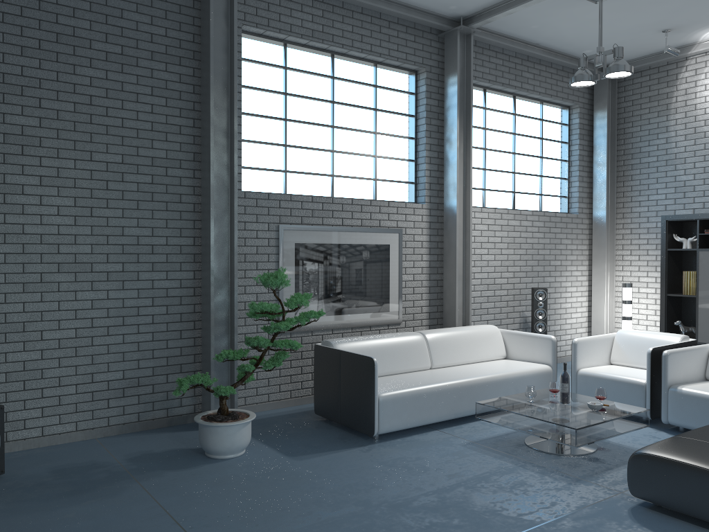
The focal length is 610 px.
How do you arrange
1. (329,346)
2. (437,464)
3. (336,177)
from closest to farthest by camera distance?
(437,464)
(329,346)
(336,177)

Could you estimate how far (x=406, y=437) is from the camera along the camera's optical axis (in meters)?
4.85

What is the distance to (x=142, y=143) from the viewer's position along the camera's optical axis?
4.99 metres

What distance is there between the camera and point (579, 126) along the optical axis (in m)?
8.39

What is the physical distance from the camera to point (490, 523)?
3304 mm

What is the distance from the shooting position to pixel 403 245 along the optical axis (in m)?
6.60

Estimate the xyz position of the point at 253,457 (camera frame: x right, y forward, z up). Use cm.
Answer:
(-72, 437, -136)

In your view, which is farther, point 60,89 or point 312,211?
point 312,211

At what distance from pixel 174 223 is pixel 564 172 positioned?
222 inches

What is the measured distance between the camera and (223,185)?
203 inches

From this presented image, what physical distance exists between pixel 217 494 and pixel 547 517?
191 centimetres

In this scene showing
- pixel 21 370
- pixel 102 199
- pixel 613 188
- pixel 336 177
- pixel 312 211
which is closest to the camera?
pixel 21 370

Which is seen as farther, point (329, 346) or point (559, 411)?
point (329, 346)

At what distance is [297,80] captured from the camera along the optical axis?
603cm

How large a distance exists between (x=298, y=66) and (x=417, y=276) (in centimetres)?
252

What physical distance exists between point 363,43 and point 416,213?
6.02 feet

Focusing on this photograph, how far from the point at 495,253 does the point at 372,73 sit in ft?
8.52

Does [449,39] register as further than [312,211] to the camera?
Yes

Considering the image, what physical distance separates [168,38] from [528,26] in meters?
4.01

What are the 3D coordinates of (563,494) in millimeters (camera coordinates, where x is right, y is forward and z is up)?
(1265, 3707, -1377)

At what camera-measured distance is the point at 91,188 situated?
4764mm

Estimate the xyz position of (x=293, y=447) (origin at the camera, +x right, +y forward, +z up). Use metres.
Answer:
(-0.45, 4.60, -1.36)

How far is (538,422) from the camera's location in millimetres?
4624
